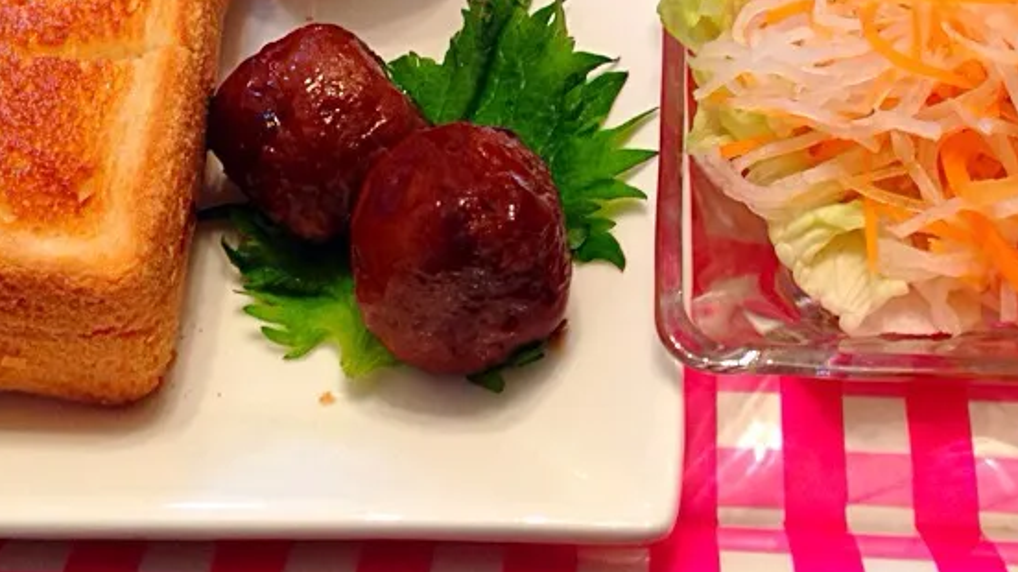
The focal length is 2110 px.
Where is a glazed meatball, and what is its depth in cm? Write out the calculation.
Position in the image: (460, 250)
Edge pixels: (460, 122), (460, 373)
Size in the image = 373 - 122 = 251 px
Real size ≈ 3.5 cm
Depth = focal length · real size / size in the image = 2110 · 3.5 / 251 = 29.4 cm
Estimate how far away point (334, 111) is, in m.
0.312
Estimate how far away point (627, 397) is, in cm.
29.7
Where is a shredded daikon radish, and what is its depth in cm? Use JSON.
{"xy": [1011, 111], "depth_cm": 31.8}
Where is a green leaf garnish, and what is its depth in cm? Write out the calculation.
Position in the image: (480, 91)
Edge pixels: (266, 334), (605, 58)
Size in the image = √((605 - 266)² + (334 - 58)²) = 437 px
Real size ≈ 6.8 cm
Depth = focal length · real size / size in the image = 2110 · 6.8 / 437 = 32.8 cm
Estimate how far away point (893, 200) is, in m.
0.315
